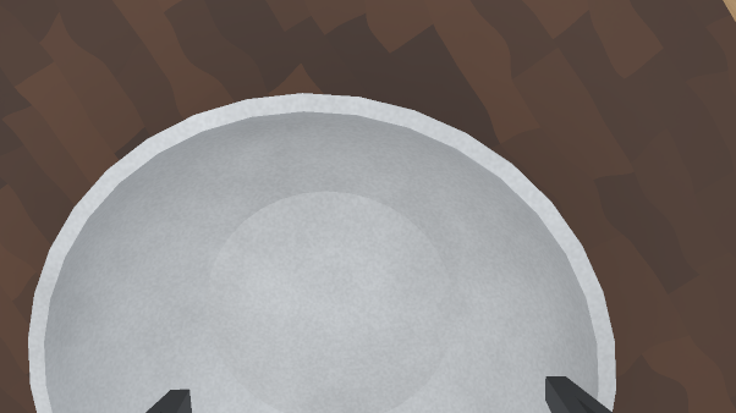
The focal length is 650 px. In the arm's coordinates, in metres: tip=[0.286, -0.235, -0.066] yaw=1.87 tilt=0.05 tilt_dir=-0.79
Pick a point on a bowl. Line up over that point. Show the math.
Bowl: pixel (317, 292)
Where the gripper would land: (370, 316)
Offset right in the picture ≈ -0.012 m
Offset up in the picture ≈ 0.006 m
Picture right, in the arm's axes = (cos(yaw), sin(yaw)) = (cos(1.87), sin(1.87)) = (-0.295, 0.956)
Picture up, in the arm's axes = (-sin(yaw), cos(yaw)) = (-0.956, -0.295)
Move = offset right × picture right + offset up × picture up = -0.012 × (-0.295, 0.956) + 0.006 × (-0.956, -0.295) = (-0.002, -0.013) m
New position = tip + move = (0.286, -0.235) + (-0.002, -0.013) = (0.284, -0.248) m
Distance to move = √((-0.002)² + (-0.013)²) = 0.013 m
Already lined up (within 0.02 m)? 0.013 < 0.02, so yes
